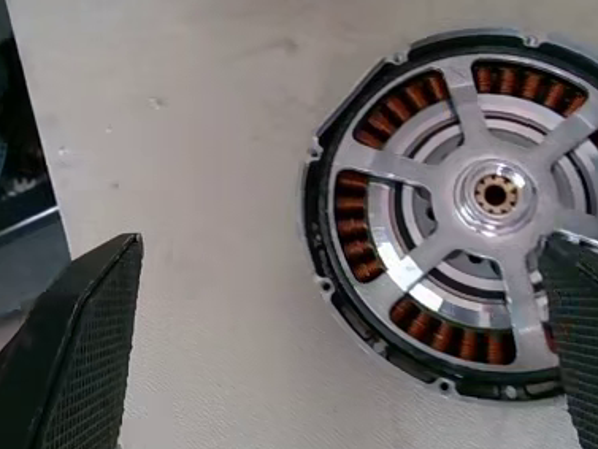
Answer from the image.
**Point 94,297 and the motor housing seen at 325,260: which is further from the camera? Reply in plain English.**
Comparing the motor housing seen at 325,260 and point 94,297, the more distant object is the motor housing seen at 325,260.

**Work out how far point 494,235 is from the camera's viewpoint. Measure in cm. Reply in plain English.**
From where the picture was taken, point 494,235 is about 14.9 centimeters away.

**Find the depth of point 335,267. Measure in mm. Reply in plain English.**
The z-distance from the camera to point 335,267 is 152 millimeters.

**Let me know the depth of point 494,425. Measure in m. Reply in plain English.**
The distance between the lens and point 494,425 is 0.161 meters.

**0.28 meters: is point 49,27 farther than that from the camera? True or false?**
false

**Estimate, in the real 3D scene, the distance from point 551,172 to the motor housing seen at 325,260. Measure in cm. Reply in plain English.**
Measured point to point, point 551,172 and the motor housing seen at 325,260 are 5.6 centimeters apart.

